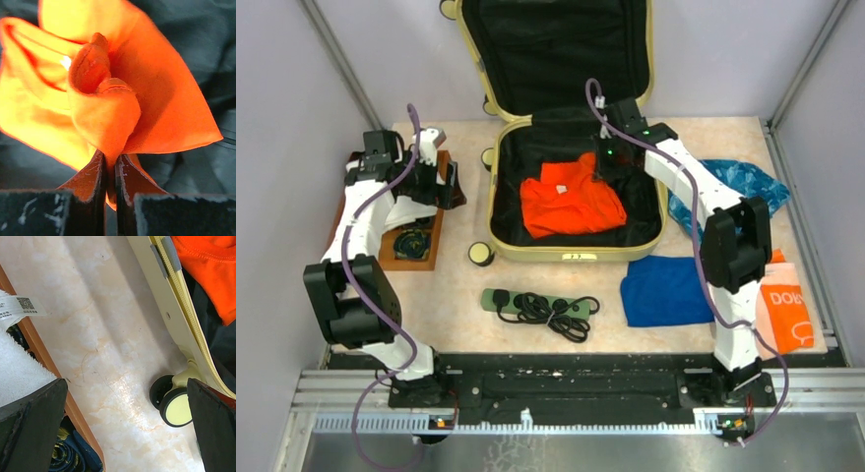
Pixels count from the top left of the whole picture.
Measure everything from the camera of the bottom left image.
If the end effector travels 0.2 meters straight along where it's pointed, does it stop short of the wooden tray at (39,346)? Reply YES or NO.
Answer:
NO
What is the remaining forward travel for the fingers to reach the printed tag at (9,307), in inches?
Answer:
around 3.3 inches
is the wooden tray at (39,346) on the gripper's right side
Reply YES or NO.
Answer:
NO
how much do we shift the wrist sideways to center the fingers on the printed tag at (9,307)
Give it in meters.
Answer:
left by 0.113 meters
